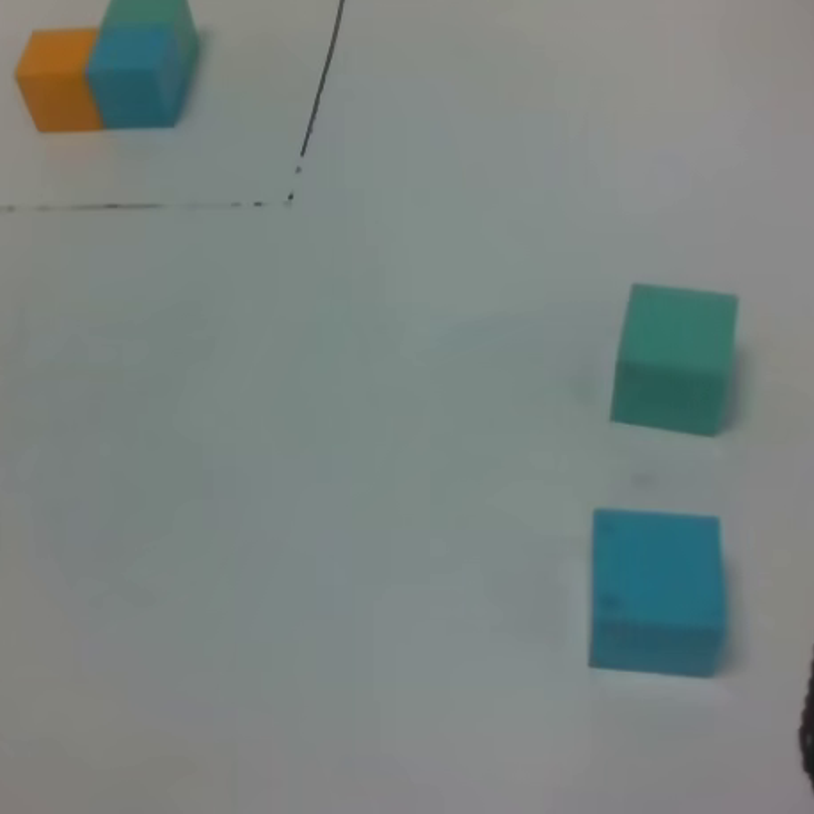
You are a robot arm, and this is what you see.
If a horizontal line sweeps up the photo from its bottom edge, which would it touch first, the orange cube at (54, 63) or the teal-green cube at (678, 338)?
the teal-green cube
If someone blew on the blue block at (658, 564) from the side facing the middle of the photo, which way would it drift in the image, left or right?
right
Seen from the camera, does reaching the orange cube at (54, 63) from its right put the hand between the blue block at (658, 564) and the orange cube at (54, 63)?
yes
